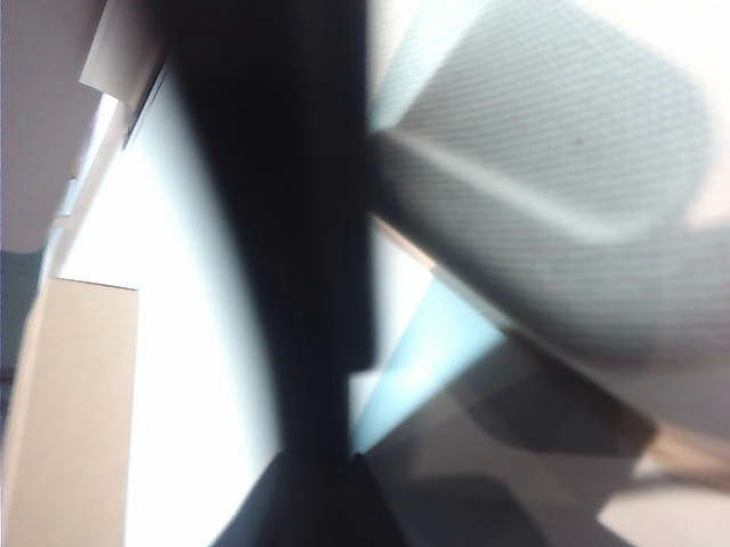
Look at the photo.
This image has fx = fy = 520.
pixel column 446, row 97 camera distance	16.4 cm
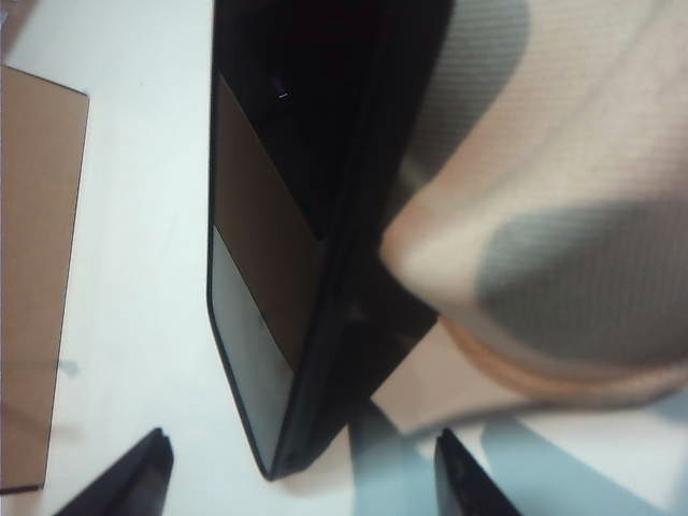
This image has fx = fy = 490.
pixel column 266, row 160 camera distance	11.4 cm
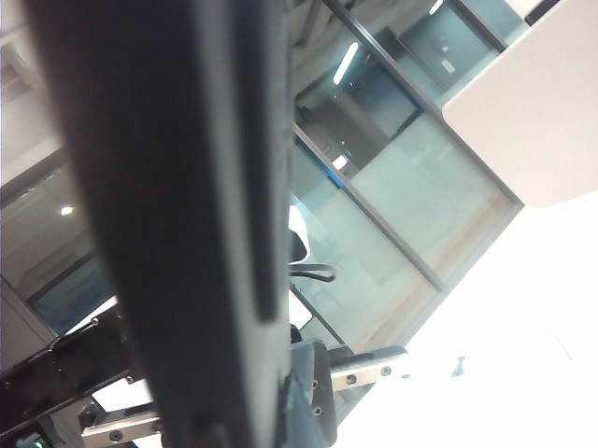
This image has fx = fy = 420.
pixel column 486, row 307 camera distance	83.7 cm
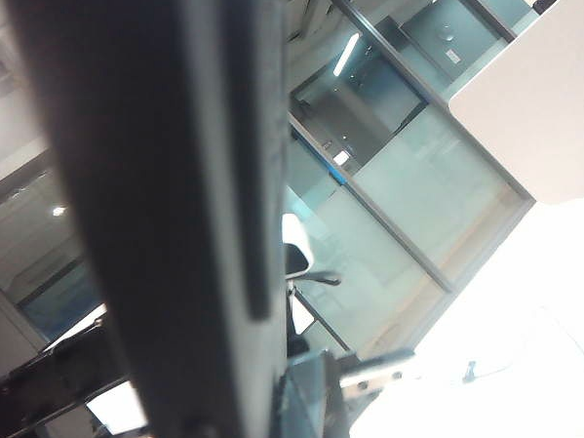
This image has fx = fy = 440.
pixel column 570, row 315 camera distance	64.1 cm
